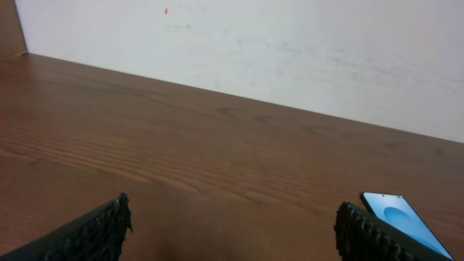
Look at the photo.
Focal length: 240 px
Compared with the jaws, the phone is off to the right.
Seen from the camera, the phone lies at a depth of 355 mm.
